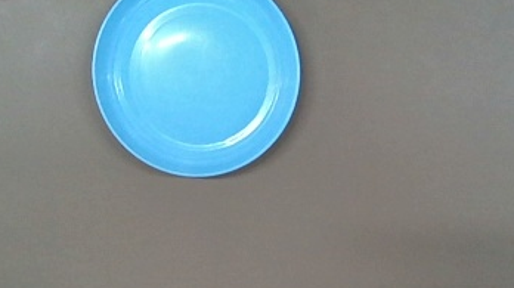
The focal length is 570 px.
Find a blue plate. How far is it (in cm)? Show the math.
Location: (197, 59)
Endpoints: (93, 71), (299, 71)
Size in pixels = 299 - 93 = 206 px
Real size ≈ 19.8 cm
Depth = focal length * real size / size in pixels = 570 * 19.8 / 206 = 54.8 cm
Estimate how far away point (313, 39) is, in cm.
56.5
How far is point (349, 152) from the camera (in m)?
0.582
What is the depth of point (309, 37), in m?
0.564
